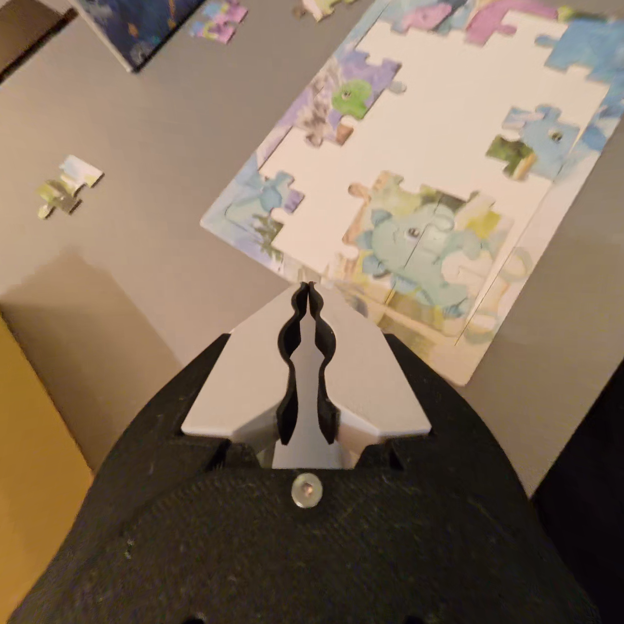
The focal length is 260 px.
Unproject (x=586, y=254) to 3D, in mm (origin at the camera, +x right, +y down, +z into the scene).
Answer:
(168, -35, 160)

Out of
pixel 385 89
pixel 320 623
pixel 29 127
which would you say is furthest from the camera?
pixel 29 127

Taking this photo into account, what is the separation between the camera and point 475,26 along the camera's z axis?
0.701 feet

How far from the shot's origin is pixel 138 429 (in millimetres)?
64

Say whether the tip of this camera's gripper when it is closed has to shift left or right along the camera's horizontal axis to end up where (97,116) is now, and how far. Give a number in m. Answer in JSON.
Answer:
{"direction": "left", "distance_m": 0.204}

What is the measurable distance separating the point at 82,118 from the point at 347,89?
25.1cm

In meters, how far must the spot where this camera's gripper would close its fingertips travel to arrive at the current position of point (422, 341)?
0.075

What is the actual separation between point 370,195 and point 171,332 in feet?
0.567

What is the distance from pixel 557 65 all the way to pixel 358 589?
325 millimetres

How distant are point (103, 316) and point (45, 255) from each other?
0.084 metres

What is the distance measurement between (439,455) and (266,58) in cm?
32.5

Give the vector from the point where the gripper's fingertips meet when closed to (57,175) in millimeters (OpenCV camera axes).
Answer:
(-230, -109, 84)

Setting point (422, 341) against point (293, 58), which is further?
point (293, 58)

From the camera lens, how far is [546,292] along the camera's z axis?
0.158 m

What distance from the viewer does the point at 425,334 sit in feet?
0.530

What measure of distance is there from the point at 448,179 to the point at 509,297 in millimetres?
92

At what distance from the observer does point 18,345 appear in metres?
0.197

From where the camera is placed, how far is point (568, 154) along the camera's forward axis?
0.177 metres

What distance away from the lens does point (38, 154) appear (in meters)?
0.246

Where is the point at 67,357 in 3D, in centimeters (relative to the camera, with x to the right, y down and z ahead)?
(-17.9, 3.3, 19.1)

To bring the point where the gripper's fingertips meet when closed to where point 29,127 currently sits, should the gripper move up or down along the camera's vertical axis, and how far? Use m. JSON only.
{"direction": "up", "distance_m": 0.167}

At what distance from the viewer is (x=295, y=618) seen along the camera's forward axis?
0.037 m

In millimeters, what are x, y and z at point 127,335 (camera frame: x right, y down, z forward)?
(-133, 17, 189)

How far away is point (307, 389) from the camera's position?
0.163 metres

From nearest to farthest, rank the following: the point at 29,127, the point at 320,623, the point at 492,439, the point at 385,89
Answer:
the point at 320,623, the point at 492,439, the point at 385,89, the point at 29,127

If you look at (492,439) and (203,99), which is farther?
(203,99)
